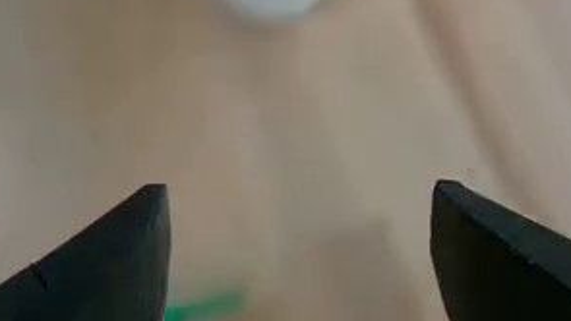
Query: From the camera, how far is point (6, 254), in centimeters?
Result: About 21.3 centimeters from the camera.
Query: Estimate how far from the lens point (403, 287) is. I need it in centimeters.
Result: Its depth is about 21.6 centimeters.
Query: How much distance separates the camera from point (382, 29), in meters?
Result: Point (382, 29) sits about 0.246 meters away.
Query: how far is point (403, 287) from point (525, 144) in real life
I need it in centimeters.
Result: It's about 7.1 centimeters.
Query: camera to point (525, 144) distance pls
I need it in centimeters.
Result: Looks like 23.5 centimeters.
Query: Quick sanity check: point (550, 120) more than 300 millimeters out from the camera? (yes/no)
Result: No
